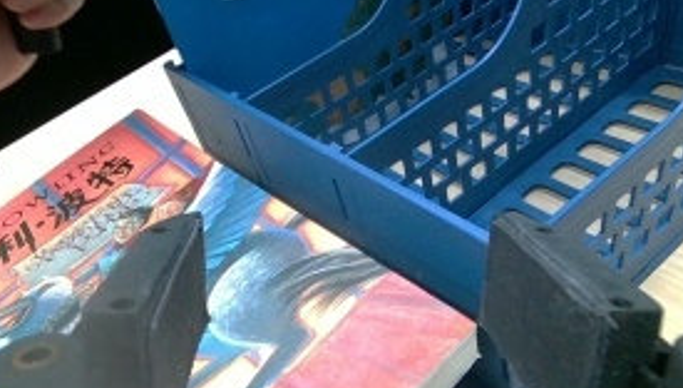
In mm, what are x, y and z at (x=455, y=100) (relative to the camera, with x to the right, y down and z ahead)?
(51, -42, 253)

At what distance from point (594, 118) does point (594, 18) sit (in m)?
0.062

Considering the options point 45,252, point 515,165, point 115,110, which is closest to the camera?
point 45,252

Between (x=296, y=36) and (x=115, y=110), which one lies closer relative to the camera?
(x=296, y=36)

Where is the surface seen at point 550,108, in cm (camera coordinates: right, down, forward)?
(11.2, -4.6, 30.3)

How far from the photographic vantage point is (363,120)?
0.326 metres

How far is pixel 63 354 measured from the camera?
0.063 meters

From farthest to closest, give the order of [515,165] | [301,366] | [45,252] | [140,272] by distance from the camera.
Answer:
[515,165] > [45,252] > [301,366] > [140,272]

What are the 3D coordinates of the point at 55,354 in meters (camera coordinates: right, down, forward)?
(-0.035, 0.020, 0.063)

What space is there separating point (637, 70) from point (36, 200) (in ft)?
1.196

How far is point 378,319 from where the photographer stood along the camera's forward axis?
0.578ft

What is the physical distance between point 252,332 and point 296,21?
206mm

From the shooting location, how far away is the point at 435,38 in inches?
13.47

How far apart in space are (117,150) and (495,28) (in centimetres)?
25.8

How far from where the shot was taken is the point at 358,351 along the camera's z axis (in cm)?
16.9

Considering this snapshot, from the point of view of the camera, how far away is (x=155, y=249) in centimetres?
8.5

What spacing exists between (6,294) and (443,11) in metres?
0.286

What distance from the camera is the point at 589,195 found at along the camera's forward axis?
0.183 m

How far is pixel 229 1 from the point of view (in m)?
0.302

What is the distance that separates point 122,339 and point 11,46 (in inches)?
10.65

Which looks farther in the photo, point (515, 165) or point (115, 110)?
point (115, 110)

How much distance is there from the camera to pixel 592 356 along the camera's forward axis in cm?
7.1

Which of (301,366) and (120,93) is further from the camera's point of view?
(120,93)
